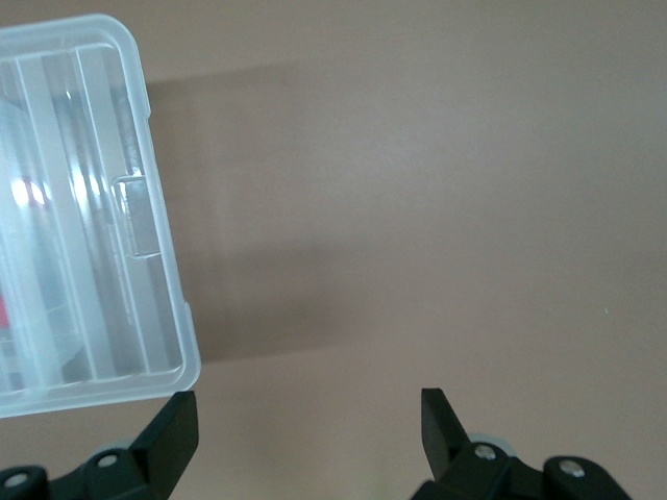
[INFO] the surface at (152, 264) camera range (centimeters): 43.7
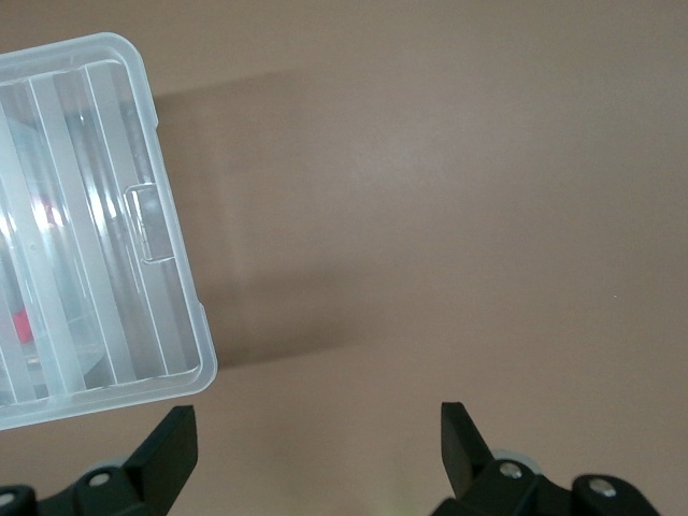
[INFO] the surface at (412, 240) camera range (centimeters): 61.8
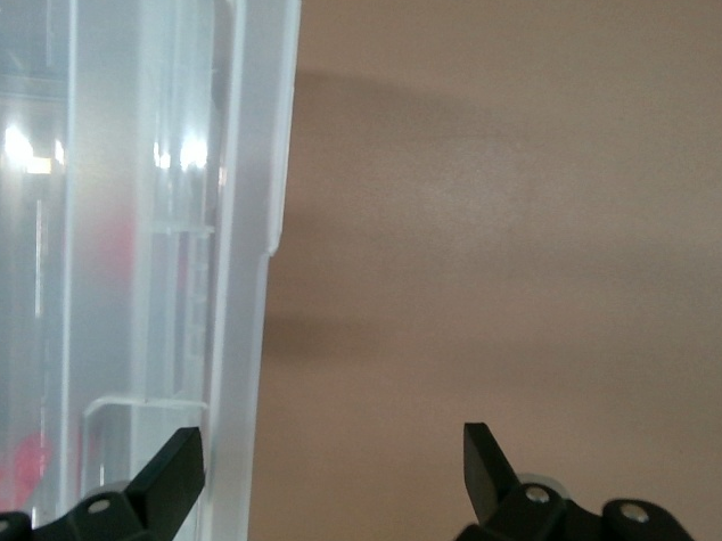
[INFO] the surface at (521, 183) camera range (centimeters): 31.3
